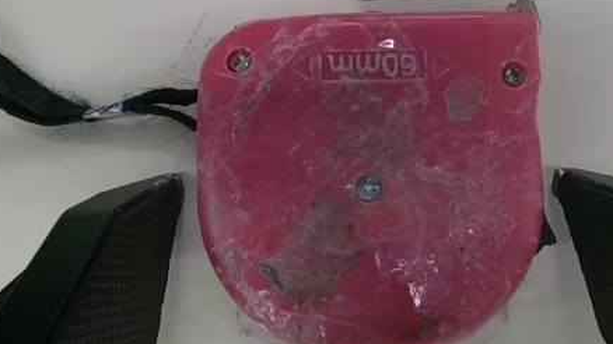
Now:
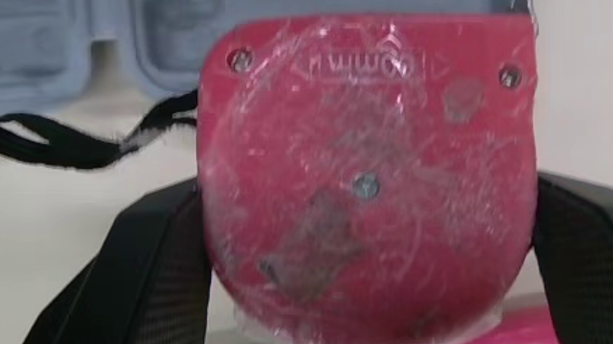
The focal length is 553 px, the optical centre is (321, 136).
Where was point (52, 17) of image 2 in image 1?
out of view
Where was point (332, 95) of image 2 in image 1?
moved
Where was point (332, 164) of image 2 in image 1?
moved
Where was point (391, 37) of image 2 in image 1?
moved
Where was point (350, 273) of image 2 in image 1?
moved
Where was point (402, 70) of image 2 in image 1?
moved
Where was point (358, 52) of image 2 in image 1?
moved
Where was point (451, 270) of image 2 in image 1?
moved
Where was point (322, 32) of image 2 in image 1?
moved
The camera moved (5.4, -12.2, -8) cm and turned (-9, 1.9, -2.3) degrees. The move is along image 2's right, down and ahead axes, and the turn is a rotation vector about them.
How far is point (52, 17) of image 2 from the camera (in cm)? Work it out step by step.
Match in image 1: out of view, so can't triangulate
Depth by eye ≈ 16.4 cm
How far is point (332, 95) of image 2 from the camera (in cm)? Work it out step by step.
Match in image 1: it moved, so can't triangulate
Depth by eye ≈ 9.0 cm
